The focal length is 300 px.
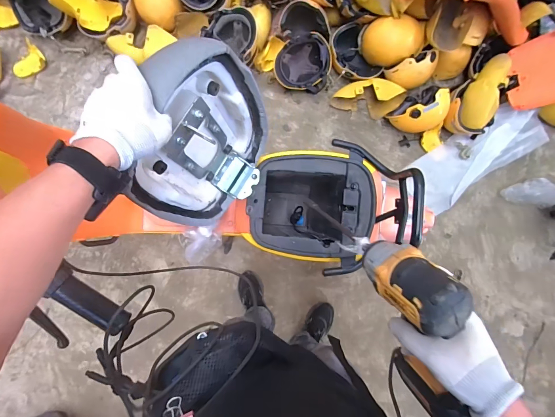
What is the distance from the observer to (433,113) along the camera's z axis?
1.303m

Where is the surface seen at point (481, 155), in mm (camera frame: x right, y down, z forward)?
(1004, -258, 1485)

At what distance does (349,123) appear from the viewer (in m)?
1.491

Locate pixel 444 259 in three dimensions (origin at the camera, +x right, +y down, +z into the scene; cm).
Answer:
(74.8, 22.6, 135.2)

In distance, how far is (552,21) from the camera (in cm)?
143.9

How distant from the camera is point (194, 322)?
1291 mm

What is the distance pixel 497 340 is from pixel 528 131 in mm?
1028

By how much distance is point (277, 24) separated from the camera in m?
1.454

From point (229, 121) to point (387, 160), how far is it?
1.053 m

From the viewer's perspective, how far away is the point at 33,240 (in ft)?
0.787

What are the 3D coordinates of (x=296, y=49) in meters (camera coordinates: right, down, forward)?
(0.087, -0.748, 1.419)

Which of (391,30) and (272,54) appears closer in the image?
(391,30)

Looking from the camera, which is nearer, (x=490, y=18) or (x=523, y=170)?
(x=490, y=18)

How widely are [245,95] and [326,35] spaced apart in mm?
1037

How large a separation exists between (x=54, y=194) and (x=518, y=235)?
1.826 m

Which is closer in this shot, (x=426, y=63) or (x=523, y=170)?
(x=426, y=63)

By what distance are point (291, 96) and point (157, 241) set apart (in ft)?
3.018

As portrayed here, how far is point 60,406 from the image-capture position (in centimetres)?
122.1

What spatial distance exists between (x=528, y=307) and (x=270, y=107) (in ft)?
4.961

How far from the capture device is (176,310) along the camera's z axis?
128.4 centimetres

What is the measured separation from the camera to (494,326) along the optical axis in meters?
1.391
